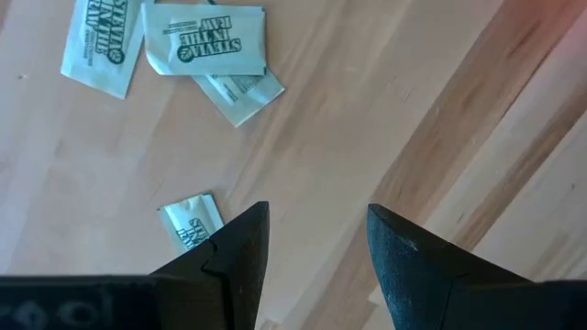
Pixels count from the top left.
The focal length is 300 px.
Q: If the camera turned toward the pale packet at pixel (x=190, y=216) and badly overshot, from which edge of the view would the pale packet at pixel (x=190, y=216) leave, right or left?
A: right
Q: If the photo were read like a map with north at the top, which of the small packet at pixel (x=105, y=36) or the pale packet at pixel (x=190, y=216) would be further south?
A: the pale packet
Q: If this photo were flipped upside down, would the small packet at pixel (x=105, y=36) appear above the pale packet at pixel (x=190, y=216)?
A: no
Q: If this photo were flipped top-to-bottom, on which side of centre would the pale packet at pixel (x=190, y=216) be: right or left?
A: left
